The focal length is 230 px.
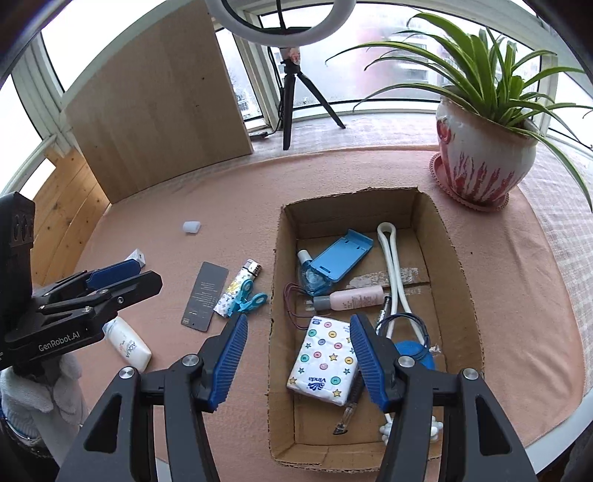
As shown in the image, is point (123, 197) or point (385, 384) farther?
point (123, 197)

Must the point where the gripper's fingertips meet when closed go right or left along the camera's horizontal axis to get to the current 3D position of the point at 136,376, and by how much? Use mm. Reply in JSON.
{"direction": "left", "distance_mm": 60}

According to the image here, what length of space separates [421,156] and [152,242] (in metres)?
0.540

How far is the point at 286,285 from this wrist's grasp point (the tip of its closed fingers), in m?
0.099

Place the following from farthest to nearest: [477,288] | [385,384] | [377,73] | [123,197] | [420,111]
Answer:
[123,197] > [420,111] > [377,73] > [477,288] > [385,384]

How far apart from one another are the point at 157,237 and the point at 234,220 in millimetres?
181

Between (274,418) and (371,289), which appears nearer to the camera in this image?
(274,418)

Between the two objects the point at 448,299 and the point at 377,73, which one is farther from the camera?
the point at 377,73

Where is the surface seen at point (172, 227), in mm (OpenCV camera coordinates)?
(-243, -59, 395)

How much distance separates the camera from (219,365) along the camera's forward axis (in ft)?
0.246

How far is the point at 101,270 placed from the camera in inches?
6.23

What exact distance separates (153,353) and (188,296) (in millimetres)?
104

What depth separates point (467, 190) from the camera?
9.75 inches

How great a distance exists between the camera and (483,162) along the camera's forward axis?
0.611ft

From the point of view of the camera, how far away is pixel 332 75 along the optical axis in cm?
42.5

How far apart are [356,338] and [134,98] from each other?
2.092 ft

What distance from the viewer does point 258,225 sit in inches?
13.29

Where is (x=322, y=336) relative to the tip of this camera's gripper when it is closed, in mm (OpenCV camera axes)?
(21, 35, 68)

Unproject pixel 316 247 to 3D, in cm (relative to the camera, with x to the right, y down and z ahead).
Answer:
(2.4, -1.3, 28.5)

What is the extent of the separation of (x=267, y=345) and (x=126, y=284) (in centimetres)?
16.0

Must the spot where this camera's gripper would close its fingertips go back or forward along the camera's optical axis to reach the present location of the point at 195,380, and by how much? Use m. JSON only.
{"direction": "back", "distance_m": 0.061}

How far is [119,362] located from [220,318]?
0.218 meters

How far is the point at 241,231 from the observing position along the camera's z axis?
340 mm

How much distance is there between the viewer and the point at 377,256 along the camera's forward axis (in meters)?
0.257

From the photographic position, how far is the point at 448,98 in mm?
183

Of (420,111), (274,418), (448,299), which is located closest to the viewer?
(274,418)

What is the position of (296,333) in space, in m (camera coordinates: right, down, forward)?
(-0.001, 0.080, 0.232)
